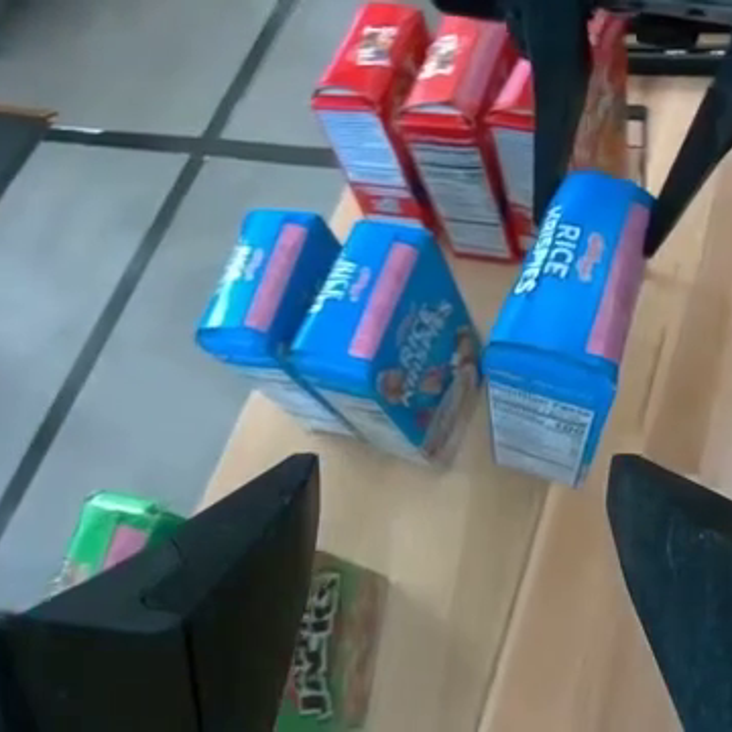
How far is the red box at column 364, row 82 away from the blue cereal box at column 552, row 362?
Answer: 20.6 cm
Set the gripper width for the blue cereal box at column 552, row 362: how wide is it?
Answer: 3.7 cm
Which is nearer to us in this shot, the blue cereal box at column 552, row 362 or the red box at column 364, row 82?
Answer: the blue cereal box
